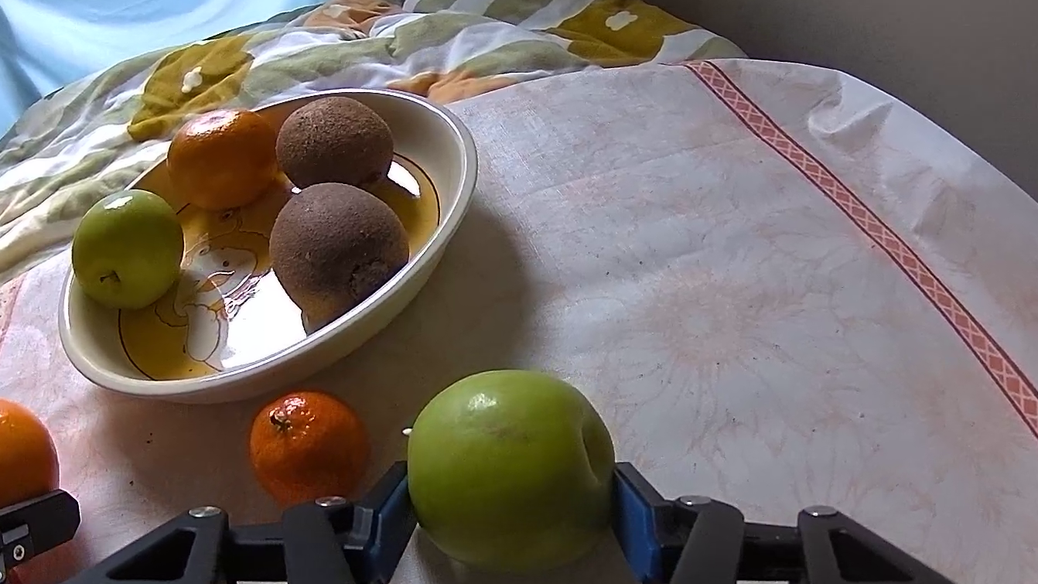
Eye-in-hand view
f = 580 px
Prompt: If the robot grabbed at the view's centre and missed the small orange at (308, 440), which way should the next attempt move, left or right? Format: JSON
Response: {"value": "left"}

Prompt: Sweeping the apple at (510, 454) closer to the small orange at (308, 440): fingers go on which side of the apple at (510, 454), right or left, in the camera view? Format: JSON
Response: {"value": "right"}

